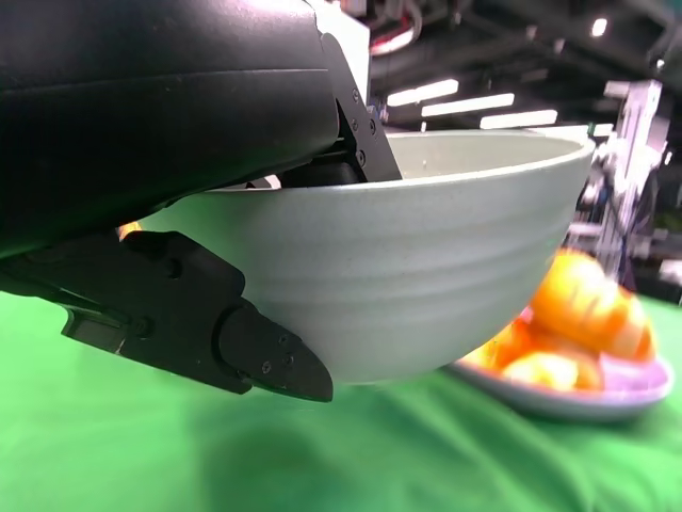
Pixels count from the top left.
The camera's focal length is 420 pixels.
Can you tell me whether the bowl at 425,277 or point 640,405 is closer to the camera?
The bowl at 425,277 is closer.
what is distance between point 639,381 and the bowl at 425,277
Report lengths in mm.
That's roughly 250 millimeters.
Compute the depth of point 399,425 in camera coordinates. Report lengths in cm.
Close to 24.4 centimeters.
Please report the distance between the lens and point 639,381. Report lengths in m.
0.282 meters from the camera.
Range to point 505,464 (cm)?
21.6 centimeters from the camera.
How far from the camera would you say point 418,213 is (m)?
The camera is 0.111 meters from point 418,213.
